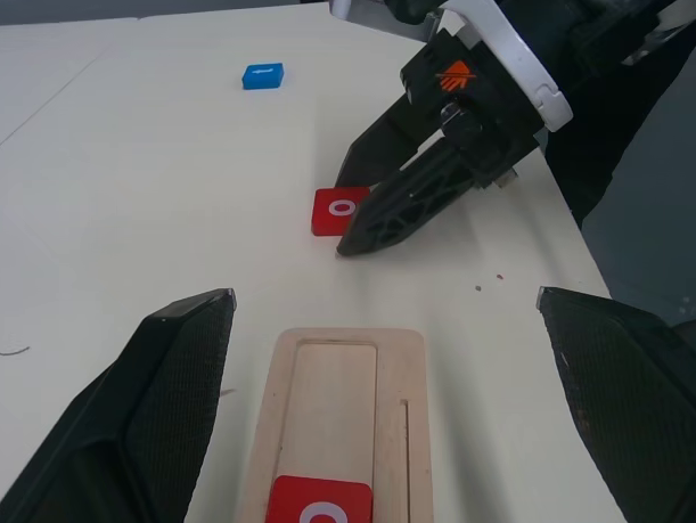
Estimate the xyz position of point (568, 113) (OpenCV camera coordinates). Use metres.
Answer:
(0.084, -0.056, 0.168)

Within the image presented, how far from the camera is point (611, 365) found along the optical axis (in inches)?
3.03

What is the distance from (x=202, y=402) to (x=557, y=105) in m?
0.16

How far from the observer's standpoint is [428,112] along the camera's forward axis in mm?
189

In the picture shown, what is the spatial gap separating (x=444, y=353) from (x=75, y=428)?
0.14 meters

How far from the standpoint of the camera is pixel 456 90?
17.6 centimetres

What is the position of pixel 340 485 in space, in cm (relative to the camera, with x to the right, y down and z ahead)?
(-0.2, 6.9, 13.6)

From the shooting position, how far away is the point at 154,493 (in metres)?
0.07

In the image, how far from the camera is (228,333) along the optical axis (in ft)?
0.33

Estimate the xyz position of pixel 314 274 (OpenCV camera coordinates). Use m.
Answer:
(-0.016, 0.006, 0.217)

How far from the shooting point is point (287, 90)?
1.220 ft

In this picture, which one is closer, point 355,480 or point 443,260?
point 355,480

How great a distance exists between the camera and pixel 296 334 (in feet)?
0.61

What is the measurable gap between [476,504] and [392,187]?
128mm

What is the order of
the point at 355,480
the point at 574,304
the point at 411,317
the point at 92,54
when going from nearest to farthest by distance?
the point at 574,304 < the point at 355,480 < the point at 411,317 < the point at 92,54

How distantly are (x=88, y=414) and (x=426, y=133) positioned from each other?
0.692 feet

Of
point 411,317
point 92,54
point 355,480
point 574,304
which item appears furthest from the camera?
point 92,54

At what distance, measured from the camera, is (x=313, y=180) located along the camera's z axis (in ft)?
0.89

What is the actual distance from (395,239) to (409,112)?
7.0 centimetres

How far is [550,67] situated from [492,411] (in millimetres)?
128

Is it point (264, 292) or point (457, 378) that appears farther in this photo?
point (264, 292)

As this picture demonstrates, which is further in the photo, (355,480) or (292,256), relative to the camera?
(292,256)

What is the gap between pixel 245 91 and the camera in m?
0.38
